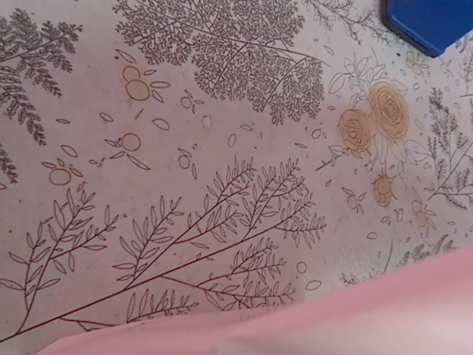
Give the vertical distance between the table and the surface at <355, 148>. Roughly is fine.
It's 0 centimetres up.
